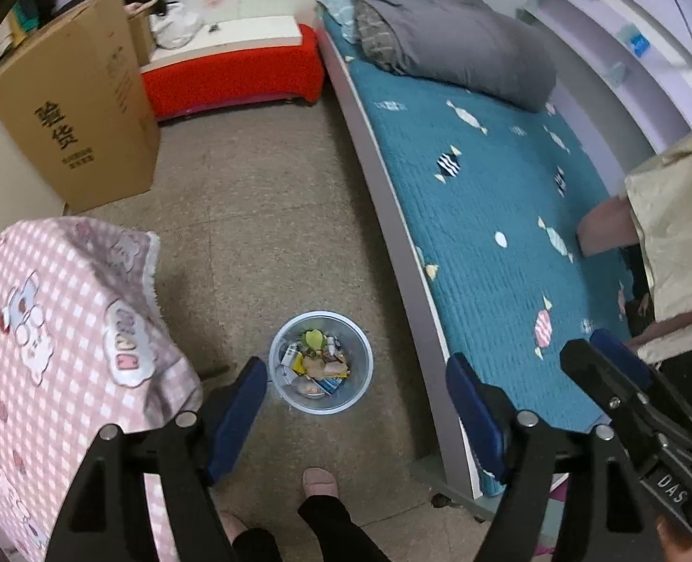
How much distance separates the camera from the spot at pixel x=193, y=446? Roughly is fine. 3 inches, roughly.
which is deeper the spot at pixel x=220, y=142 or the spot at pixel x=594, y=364 The spot at pixel x=220, y=142 is more distant.
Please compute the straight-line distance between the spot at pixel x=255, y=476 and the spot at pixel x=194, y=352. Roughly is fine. It's about 18 inches.
